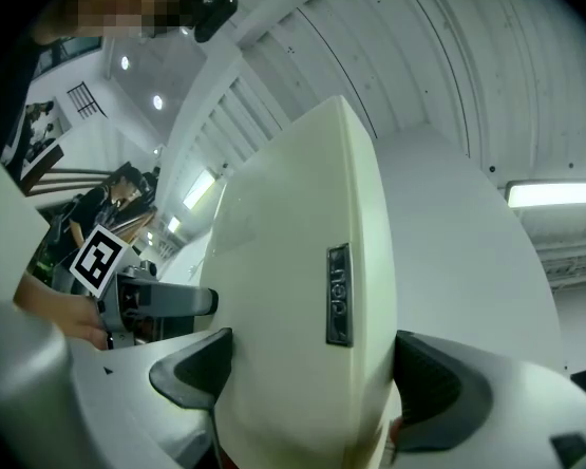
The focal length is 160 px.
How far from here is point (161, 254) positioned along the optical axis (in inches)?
194.29

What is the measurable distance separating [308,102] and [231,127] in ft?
3.205

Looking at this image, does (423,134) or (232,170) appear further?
(232,170)

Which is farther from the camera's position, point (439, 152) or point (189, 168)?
point (189, 168)

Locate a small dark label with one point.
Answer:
[338, 296]

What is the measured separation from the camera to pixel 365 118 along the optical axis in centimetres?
114.1

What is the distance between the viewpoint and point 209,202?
2.790m

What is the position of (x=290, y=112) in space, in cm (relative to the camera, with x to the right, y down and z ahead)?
(-3.9, -106.2, 122.3)

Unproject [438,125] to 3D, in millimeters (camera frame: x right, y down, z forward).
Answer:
(1179, -955, 880)

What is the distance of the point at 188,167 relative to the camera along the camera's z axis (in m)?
2.489

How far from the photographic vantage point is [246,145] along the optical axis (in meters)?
1.776

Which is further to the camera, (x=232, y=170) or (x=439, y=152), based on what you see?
(x=232, y=170)

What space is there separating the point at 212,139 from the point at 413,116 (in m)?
2.285

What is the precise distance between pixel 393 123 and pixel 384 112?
0.115 m

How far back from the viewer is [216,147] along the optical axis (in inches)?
77.48

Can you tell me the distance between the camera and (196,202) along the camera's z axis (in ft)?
7.623

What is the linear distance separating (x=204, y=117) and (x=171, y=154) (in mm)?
867

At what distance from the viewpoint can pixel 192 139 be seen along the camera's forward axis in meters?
1.968
